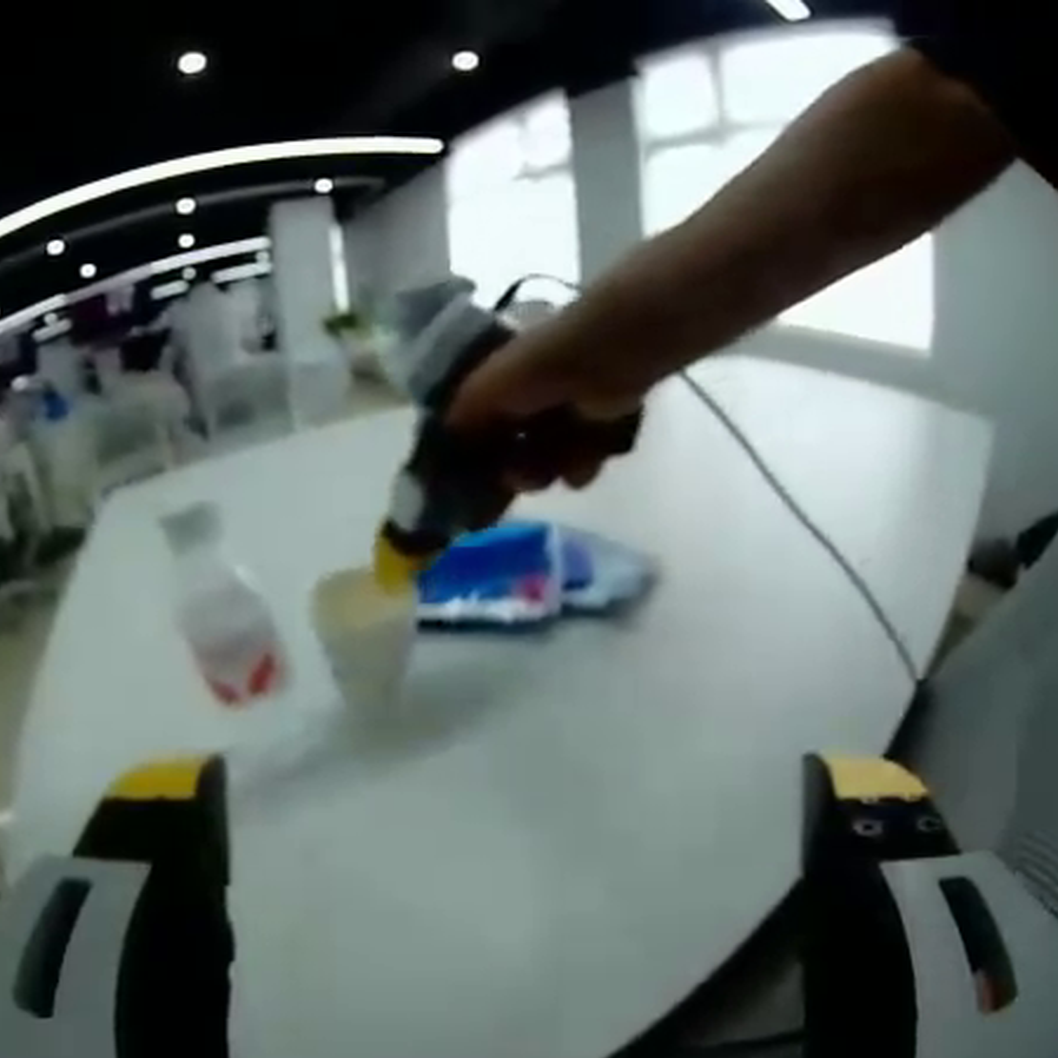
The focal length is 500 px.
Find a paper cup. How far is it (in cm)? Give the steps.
Pixel: (364, 623)
Edges: (321, 640), (411, 640)
Apparent size = 411 - 321 = 90 px
Actual size ≈ 5.7 cm
Distance = focal length × actual size / apparent size = 500 × 5.7 / 90 = 31.7 cm
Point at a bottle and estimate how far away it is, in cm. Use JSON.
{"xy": [222, 613], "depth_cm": 22.8}
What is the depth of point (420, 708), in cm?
33.1
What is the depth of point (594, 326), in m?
0.204
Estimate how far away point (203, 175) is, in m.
3.111
